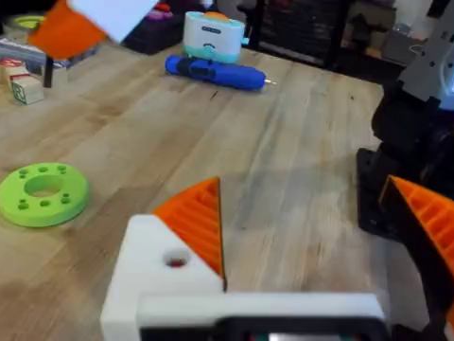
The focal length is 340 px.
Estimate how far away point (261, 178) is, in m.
0.477
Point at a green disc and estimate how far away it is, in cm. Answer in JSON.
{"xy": [43, 190], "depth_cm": 38.4}
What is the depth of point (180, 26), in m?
0.849
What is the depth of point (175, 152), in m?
0.492
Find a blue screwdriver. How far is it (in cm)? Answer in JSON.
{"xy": [236, 76], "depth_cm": 68.3}
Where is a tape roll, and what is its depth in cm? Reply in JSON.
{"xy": [20, 25], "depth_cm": 62.4}
